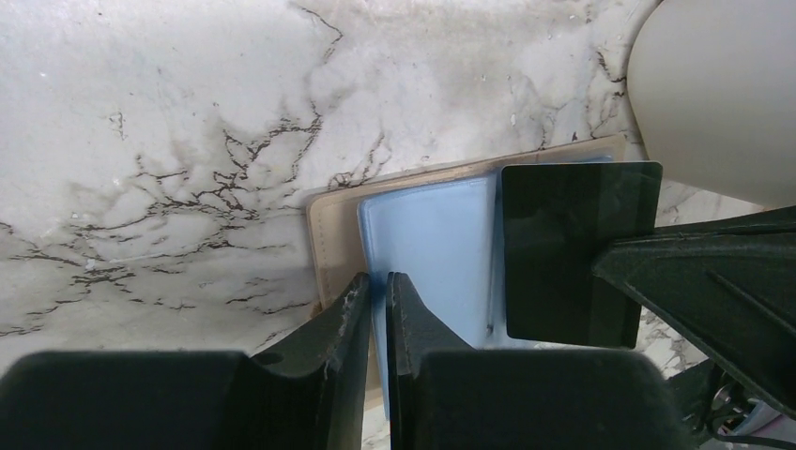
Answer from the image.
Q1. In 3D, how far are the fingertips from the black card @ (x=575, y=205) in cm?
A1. 8.0 cm

